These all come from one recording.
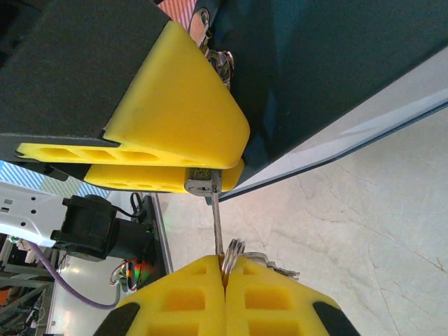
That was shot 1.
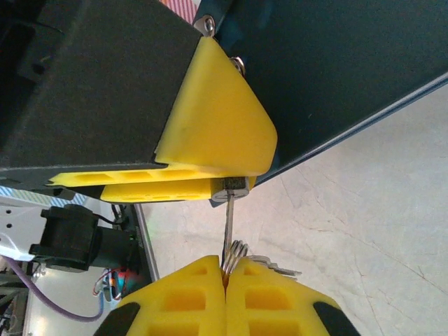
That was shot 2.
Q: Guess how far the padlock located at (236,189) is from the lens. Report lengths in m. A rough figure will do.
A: about 0.09m
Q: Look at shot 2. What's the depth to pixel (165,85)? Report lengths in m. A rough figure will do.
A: about 0.06m
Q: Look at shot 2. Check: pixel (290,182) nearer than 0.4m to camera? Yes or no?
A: yes
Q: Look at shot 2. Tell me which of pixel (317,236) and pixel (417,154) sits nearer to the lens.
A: pixel (417,154)
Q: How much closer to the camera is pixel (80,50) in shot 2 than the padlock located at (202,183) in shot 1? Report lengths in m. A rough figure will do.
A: 0.03m
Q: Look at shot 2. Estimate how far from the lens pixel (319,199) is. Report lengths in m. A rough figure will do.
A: about 0.26m
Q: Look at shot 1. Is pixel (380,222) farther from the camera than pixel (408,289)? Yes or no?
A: yes
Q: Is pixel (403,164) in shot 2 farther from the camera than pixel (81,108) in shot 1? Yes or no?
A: yes
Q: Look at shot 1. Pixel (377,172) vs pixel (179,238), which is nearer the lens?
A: pixel (377,172)
